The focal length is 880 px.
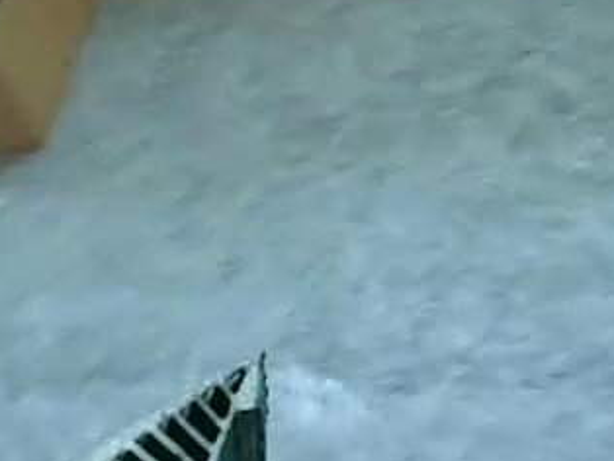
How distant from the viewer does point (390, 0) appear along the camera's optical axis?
441 mm

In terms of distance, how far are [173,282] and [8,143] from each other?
0.470 ft

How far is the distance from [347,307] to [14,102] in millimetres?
202

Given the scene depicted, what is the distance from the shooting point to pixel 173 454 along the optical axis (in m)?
0.112

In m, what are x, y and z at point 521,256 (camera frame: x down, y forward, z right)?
(0.009, 0.301, 0.073)

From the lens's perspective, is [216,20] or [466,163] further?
[216,20]

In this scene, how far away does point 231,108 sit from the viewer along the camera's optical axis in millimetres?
411

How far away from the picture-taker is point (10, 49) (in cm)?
41.2

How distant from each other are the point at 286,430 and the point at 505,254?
0.096 metres

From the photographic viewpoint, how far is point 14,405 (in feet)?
1.040

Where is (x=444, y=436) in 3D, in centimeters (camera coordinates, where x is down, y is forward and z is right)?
(6.1, 26.0, 4.1)

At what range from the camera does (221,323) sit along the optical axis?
0.318m

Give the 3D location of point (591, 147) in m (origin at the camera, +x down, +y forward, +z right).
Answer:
(-0.031, 0.330, 0.105)

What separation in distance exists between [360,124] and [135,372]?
142 millimetres

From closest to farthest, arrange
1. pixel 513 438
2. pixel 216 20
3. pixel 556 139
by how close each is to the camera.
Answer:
pixel 513 438 < pixel 556 139 < pixel 216 20

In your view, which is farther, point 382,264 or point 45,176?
point 45,176

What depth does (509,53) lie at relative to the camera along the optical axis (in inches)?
15.17

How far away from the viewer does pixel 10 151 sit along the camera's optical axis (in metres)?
0.433

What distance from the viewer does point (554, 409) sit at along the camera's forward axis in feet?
0.847

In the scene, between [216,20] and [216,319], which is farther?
[216,20]

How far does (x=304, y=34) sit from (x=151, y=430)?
349 mm

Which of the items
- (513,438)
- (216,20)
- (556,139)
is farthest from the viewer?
(216,20)

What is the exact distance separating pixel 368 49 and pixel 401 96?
0.143 feet
